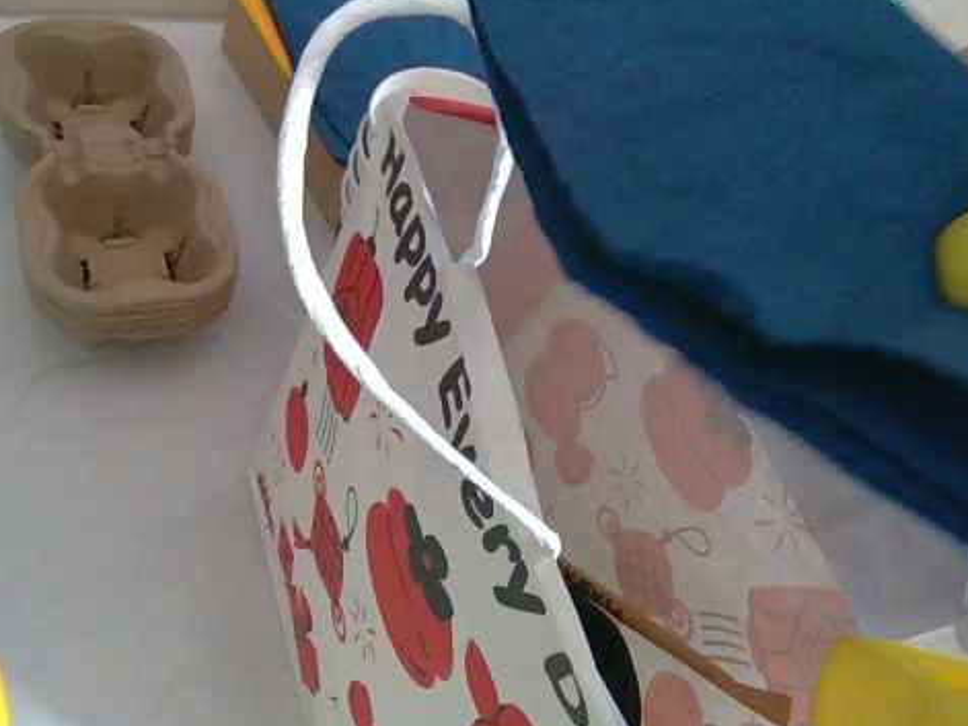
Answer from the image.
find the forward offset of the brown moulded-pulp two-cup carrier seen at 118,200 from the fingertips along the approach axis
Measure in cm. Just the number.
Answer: 37
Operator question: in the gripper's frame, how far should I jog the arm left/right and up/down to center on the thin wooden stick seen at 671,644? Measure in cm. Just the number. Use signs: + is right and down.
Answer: (10, 15)
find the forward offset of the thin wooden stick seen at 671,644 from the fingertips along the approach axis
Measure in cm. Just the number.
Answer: 16
